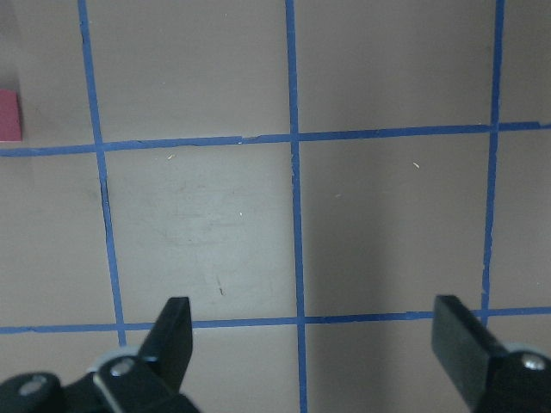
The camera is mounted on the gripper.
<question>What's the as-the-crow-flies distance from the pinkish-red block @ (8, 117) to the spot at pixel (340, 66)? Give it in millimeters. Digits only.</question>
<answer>393</answer>
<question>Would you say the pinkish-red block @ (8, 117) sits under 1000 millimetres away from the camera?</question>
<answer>yes</answer>
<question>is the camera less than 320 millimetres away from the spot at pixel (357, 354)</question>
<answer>no</answer>
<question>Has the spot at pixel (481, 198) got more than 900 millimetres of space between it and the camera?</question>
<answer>no</answer>
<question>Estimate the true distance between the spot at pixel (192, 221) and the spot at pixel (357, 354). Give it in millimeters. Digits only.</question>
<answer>279</answer>
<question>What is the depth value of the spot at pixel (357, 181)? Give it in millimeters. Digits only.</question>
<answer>495</answer>
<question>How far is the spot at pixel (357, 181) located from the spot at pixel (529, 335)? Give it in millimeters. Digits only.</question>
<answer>310</answer>
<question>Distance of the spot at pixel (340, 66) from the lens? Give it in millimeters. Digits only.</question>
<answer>471</answer>
